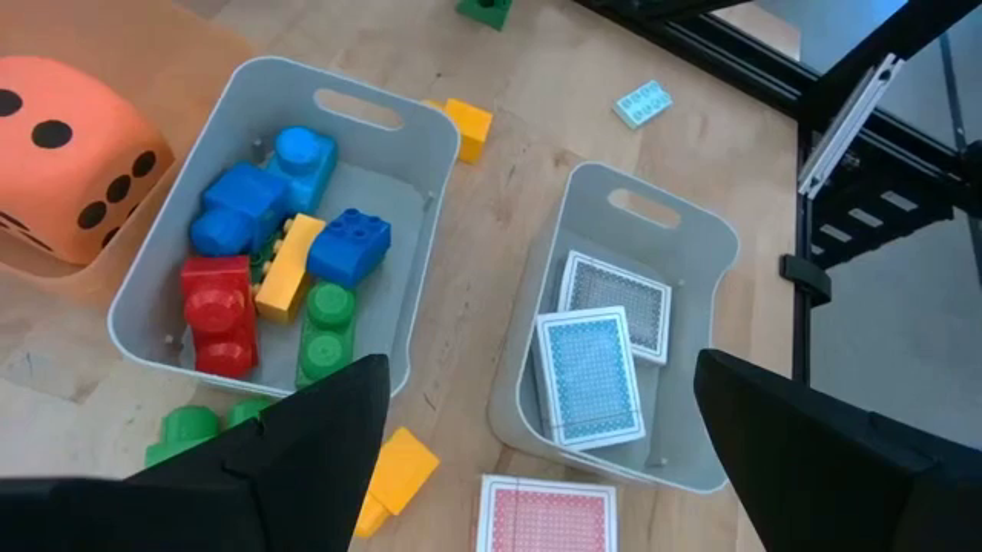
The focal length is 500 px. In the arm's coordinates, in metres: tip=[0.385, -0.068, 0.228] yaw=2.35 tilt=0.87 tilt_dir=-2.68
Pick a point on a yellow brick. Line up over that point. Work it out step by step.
Yellow brick: at (402, 469)
Going straight down, the gripper lands at: (394, 464)
Gap right in the picture ≈ 0.005 m
Gap up in the picture ≈ -0.004 m
Picture right, in the arm's axes = (cos(yaw), sin(yaw)) = (cos(2.35), sin(2.35)) = (-0.703, 0.711)
Picture up, in the arm's axes = (-sin(yaw), cos(yaw)) = (-0.711, -0.703)
Move = gap right · picture right + gap up · picture up = 0.005 · (-0.703, 0.711) + (-0.004) · (-0.711, -0.703) = (-0.001, 0.006) m
Goal = tip + move = (0.385, -0.068) + (-0.001, 0.006) = (0.384, -0.062) m
Length of the move = √((-0.001)² + 0.006²) = 0.006 m
Lined up before the move (within 0.02 m)? 0.006 < 0.02, so yes
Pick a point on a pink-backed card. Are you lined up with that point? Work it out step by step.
Pink-backed card: at (547, 514)
Going straight down, the gripper lands at: (394, 464)
Gap right in the picture ≈ 0.096 m
Gap up in the picture ≈ -0.025 m
Picture right, in the arm's axes = (cos(yaw), sin(yaw)) = (cos(2.35), sin(2.35)) = (-0.703, 0.711)
Picture up, in the arm's axes = (-sin(yaw), cos(yaw)) = (-0.711, -0.703)
Move = gap right · picture right + gap up · picture up = 0.096 · (-0.703, 0.711) + (-0.025) · (-0.711, -0.703) = (-0.050, 0.086) m
Goal = tip + move = (0.385, -0.068) + (-0.050, 0.086) = (0.335, 0.018) m
Length of the move = √((-0.050)² + 0.086²) = 0.099 m
Lined up (within 0.02 m)? 0.099 ≥ 0.02, so no
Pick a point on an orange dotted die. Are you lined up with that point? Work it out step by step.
Orange dotted die: at (69, 154)
Going straight down, the gripper lands at: (394, 464)
Gap right in the picture ≈ -0.177 m
Gap up in the picture ≈ 0.131 m
Picture right, in the arm's axes = (cos(yaw), sin(yaw)) = (cos(2.35), sin(2.35)) = (-0.703, 0.711)
Picture up, in the arm's axes = (-sin(yaw), cos(yaw)) = (-0.711, -0.703)
Move = gap right · picture right + gap up · picture up = -0.177 · (-0.703, 0.711) + 0.131 · (-0.711, -0.703) = (0.031, -0.218) m
Goal = tip + move = (0.385, -0.068) + (0.031, -0.218) = (0.416, -0.286) m
Length of the move = √(0.031² + (-0.218)²) = 0.220 m
Lined up (within 0.02 m)? 0.220 ≥ 0.02, so no
